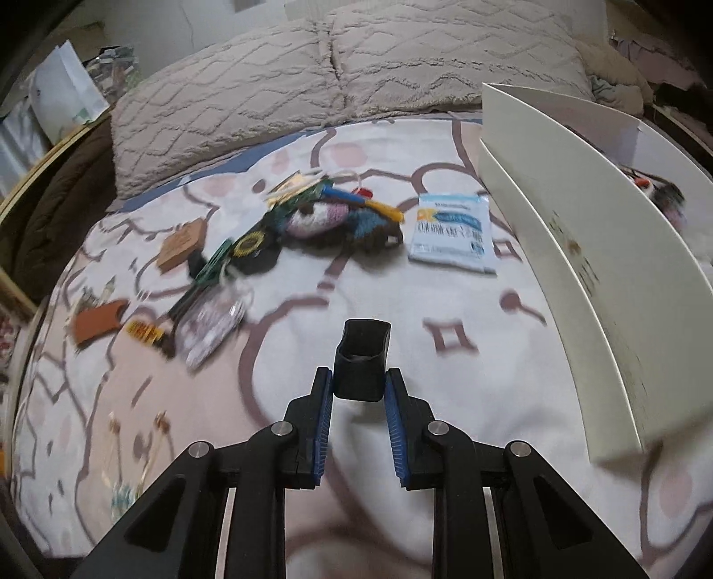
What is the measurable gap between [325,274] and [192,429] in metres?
0.155

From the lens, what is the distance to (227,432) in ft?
0.499

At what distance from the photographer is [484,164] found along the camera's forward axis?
24.1 cm

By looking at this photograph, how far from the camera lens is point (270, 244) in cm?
22.8

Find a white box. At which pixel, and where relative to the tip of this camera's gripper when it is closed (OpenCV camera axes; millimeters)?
[579,250], offset (129, -70, -8)

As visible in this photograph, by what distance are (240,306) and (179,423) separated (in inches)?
4.13

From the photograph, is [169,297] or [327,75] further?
[327,75]

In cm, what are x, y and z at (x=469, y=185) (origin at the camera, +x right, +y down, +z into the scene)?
(11.8, -13.0, 25.7)

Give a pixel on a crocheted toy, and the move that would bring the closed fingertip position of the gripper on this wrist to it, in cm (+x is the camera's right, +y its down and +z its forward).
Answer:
(339,221), offset (-1.6, -9.8, 6.4)

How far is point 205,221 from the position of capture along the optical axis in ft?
1.029

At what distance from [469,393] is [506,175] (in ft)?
0.593

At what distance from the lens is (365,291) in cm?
19.3

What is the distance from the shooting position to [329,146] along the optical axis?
307 millimetres

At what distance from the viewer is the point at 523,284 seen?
0.176 meters

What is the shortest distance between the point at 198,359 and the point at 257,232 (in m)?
0.125

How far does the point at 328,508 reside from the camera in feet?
0.388

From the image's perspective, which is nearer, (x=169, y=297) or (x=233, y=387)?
(x=233, y=387)

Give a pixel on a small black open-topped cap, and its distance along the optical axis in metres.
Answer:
[362,355], 0.112 metres

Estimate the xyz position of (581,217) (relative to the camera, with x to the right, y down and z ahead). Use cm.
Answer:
(12.7, -5.1, 11.2)
